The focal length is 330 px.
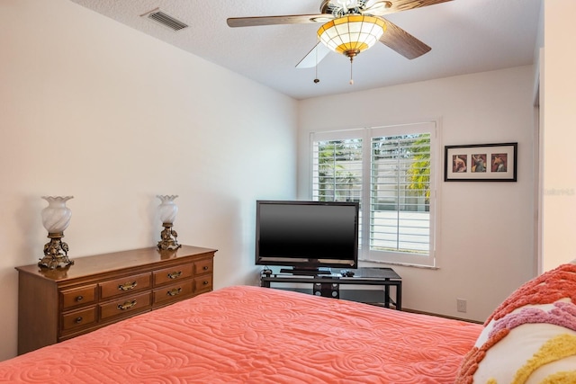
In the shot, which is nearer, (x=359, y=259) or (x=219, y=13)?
(x=219, y=13)

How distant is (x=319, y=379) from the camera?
1.04 metres

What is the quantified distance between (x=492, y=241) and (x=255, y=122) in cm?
285

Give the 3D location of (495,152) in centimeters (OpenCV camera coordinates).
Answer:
(212, -40, 340)

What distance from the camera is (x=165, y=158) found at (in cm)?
292

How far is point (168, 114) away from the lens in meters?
2.94

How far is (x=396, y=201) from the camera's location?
3887mm

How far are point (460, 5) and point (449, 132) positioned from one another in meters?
1.64

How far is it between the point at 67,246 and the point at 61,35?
4.62ft

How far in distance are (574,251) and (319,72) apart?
264cm

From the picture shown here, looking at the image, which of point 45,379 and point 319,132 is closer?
point 45,379

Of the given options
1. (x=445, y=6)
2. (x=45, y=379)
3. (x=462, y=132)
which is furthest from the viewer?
(x=462, y=132)

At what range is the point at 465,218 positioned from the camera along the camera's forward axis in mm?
3549

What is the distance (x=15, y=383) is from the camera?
98cm

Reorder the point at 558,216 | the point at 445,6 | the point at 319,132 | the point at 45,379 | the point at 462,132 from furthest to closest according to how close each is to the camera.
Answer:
1. the point at 319,132
2. the point at 462,132
3. the point at 445,6
4. the point at 558,216
5. the point at 45,379

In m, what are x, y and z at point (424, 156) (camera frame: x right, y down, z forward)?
(1.55, -0.41, 3.77)

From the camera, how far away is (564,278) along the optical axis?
86 centimetres

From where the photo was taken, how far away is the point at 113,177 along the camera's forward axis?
2.54 metres

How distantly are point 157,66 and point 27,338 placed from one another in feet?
7.09

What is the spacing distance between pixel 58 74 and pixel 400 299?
350cm

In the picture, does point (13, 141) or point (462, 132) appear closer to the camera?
point (13, 141)

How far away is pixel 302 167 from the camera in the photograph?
4.64 meters

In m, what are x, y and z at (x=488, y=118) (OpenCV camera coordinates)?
(2.08, -0.77, 3.45)
